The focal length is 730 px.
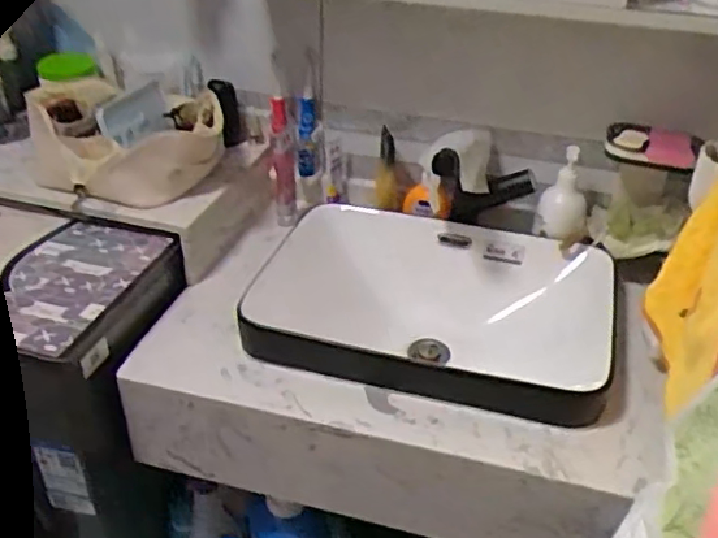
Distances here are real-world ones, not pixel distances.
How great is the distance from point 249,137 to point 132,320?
0.989 ft

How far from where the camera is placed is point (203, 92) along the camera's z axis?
0.924m

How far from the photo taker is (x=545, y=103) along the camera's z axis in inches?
36.29

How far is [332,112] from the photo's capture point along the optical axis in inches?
39.39

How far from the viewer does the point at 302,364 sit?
0.824 m

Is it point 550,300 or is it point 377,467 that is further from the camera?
point 550,300

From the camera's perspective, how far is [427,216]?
3.330 ft

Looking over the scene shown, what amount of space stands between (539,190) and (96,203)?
0.576m

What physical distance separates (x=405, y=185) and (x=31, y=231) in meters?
0.480

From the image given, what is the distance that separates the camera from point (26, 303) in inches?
30.15

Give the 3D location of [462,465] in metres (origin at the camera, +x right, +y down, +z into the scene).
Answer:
(0.108, 0.206, 0.765)

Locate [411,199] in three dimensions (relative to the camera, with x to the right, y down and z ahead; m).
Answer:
(0.074, -0.097, 1.023)

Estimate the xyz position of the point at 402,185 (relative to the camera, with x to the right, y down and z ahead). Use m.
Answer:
(0.061, -0.117, 1.017)

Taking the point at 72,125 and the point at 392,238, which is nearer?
the point at 72,125

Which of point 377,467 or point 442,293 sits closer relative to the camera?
point 377,467

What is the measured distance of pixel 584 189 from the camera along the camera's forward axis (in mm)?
998

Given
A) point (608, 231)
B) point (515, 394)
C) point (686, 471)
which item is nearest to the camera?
point (686, 471)

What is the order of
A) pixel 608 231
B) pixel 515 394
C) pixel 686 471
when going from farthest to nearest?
pixel 608 231 > pixel 515 394 > pixel 686 471

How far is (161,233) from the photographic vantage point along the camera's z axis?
2.831 feet

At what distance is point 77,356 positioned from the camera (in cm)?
73.7

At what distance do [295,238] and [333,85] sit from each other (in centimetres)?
20.6

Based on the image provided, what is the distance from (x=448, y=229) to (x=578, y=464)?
36.5 centimetres

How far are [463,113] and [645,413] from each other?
0.432m
